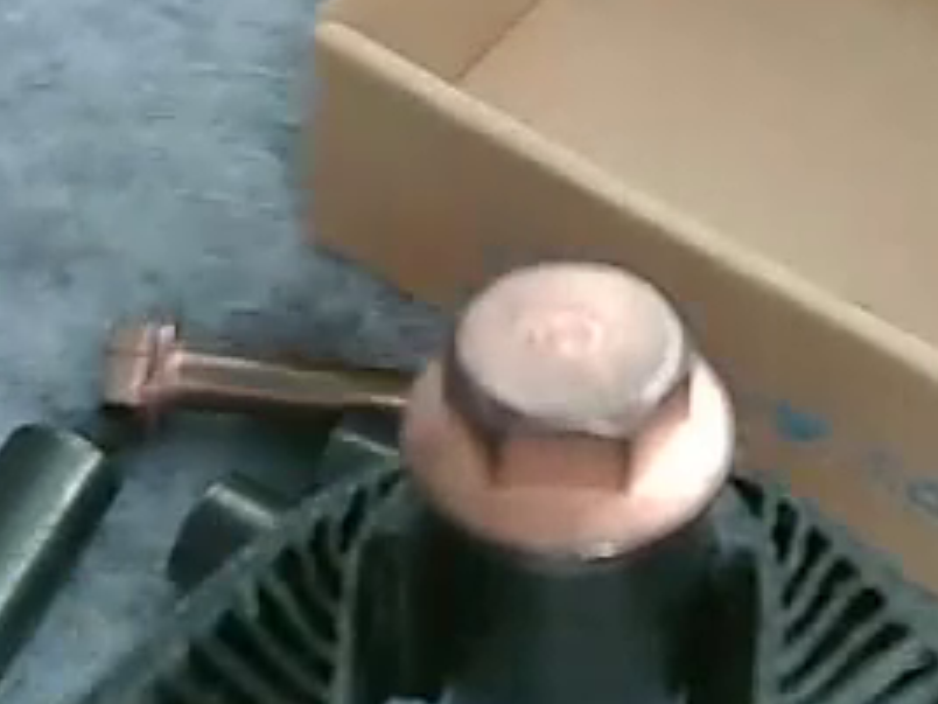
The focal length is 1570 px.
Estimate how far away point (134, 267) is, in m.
0.265
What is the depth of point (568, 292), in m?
0.104
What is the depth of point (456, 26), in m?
0.289
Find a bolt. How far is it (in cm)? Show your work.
Pixel: (152, 373)
Edges: (103, 371), (400, 371)
Apparent span = 400 - 103 = 297 px
Actual span ≈ 4.5 cm
Distance = focal length * actual span / apparent span = 1570 * 4.5 / 297 = 23.8 cm
